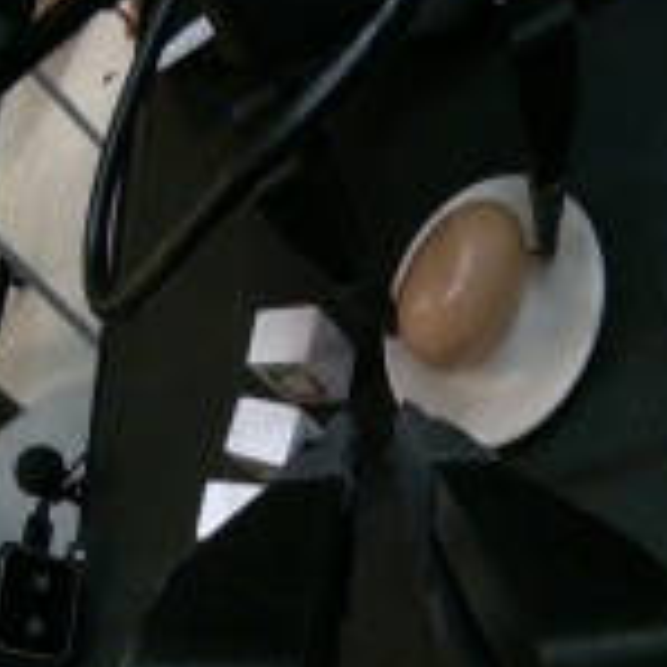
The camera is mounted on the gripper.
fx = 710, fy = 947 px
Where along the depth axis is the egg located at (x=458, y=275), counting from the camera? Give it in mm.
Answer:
270 mm
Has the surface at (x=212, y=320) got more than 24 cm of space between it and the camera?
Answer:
yep
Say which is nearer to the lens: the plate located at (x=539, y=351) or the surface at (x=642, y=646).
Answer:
the surface at (x=642, y=646)
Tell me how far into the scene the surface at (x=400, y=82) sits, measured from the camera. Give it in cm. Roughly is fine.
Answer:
40 cm
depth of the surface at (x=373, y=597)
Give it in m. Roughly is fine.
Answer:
0.30 m
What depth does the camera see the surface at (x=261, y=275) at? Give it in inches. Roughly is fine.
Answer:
16 in
